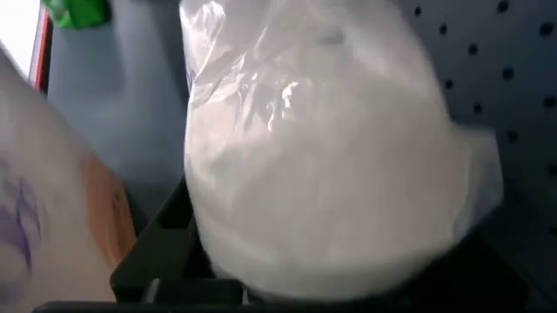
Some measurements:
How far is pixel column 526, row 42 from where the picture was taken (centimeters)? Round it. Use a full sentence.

From the viewpoint of this photo, pixel column 526, row 42 is 14 centimeters away.

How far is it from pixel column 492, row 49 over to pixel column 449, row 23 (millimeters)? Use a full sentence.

The estimated distance from pixel column 449, row 23 to pixel column 492, row 49 is 32 millimeters.

